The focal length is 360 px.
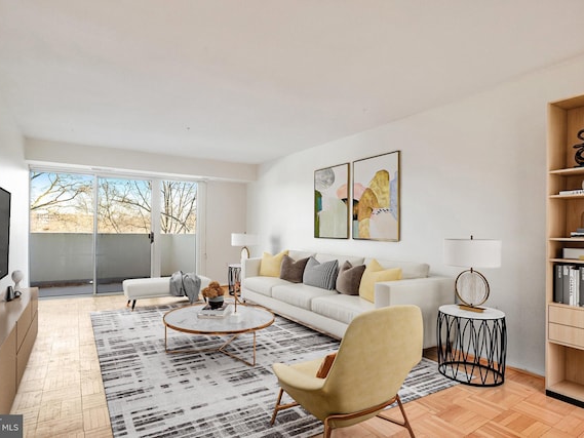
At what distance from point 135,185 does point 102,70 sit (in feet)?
13.0

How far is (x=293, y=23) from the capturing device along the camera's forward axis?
2.33 m

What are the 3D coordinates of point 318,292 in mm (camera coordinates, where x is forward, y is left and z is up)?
(4322, -317, -890)

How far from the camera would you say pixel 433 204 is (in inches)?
156

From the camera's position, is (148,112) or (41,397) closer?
(41,397)

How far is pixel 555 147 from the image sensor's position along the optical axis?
2.78 m

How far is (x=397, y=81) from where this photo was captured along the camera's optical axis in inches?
129

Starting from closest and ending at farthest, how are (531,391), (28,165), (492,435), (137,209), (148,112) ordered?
(492,435) → (531,391) → (148,112) → (28,165) → (137,209)

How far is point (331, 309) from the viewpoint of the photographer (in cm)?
376

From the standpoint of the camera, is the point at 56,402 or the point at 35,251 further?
the point at 35,251

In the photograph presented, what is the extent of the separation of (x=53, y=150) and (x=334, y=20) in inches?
199

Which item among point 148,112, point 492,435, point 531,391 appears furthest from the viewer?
point 148,112

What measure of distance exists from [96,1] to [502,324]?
3718 mm

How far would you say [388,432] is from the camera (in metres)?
2.18

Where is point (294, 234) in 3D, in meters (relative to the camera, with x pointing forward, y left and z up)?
(6.27, -0.03, -0.27)

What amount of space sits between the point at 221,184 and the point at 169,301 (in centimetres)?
277

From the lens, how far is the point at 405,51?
2730 mm

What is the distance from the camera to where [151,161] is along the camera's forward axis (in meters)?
6.29

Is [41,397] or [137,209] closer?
[41,397]

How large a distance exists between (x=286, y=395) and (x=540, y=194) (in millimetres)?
2641

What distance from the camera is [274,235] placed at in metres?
6.83

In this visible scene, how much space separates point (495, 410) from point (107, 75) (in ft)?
13.1

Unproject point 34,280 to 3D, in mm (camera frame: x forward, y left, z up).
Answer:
(5876, 4336, -1036)
